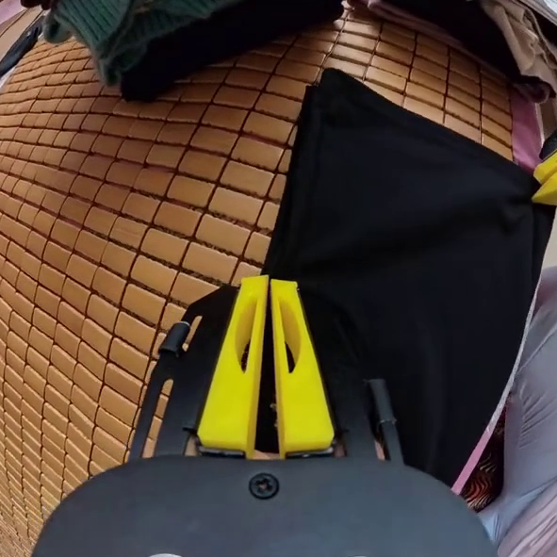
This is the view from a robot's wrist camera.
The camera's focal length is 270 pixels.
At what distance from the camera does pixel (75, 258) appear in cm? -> 23.7
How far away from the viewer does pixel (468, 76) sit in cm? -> 22.1
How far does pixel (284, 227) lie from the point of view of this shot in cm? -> 21.7
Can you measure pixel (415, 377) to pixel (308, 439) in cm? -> 16.8
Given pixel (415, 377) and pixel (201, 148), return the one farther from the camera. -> pixel (201, 148)
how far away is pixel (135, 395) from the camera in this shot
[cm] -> 22.0
